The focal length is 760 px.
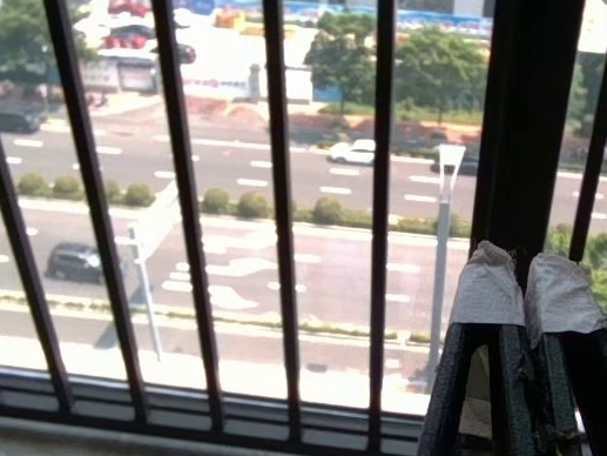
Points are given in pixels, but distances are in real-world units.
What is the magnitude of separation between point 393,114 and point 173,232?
1.181 feet

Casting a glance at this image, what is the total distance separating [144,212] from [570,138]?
22.42 inches

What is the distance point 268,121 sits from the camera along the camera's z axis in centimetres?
97.5

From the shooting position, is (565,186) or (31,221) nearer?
(565,186)

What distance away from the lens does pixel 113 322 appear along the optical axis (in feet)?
4.06

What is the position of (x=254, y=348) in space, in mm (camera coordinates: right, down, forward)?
(-71, 184, 1194)

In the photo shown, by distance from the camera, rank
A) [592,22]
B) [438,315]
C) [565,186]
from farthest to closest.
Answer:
[438,315] → [565,186] → [592,22]

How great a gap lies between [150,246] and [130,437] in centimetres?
36.8

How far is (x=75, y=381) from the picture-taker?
132.5cm

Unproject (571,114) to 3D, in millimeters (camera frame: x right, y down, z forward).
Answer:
(316, -136, 885)

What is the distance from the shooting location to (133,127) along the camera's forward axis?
40.54 inches

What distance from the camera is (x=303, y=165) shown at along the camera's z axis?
39.31 inches

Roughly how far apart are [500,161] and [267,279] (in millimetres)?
380

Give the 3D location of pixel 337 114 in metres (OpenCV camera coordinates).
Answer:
(0.045, -0.135, 0.949)

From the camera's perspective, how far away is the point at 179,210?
1.08 meters

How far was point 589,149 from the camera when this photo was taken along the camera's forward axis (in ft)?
2.82

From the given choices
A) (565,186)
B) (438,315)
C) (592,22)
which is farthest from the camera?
(438,315)

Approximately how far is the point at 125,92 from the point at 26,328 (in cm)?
47.9

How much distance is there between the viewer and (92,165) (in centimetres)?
106.1

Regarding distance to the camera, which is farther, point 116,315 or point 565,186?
point 116,315

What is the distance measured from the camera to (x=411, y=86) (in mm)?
912

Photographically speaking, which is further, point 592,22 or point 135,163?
point 135,163

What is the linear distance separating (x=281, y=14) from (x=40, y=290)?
57.2 cm
